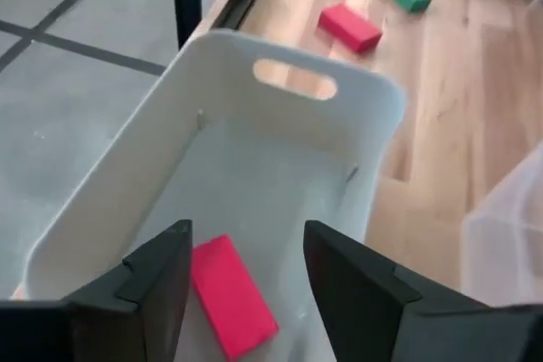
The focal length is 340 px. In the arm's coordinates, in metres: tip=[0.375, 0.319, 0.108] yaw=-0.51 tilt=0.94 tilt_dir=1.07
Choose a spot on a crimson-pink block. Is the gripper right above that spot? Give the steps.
Crimson-pink block: at (232, 296)
Going straight down, the gripper lands at: (246, 300)
Offset right in the picture ≈ -0.007 m
Offset up in the picture ≈ 0.003 m
Picture right, in the arm's axes = (cos(yaw), sin(yaw)) = (cos(-0.51), sin(-0.51)) = (0.873, -0.488)
Picture up, in the arm's axes = (-sin(yaw), cos(yaw)) = (0.488, 0.873)
Move = offset right × picture right + offset up × picture up = -0.007 × (0.873, -0.488) + 0.003 × (0.488, 0.873) = (-0.005, 0.006) m
New position = tip + move = (0.375, 0.319) + (-0.005, 0.006) = (0.370, 0.325) m
Distance to move = √((-0.005)² + 0.006²) = 0.008 m
Lined up (within 0.02 m)? 0.008 < 0.02, so yes
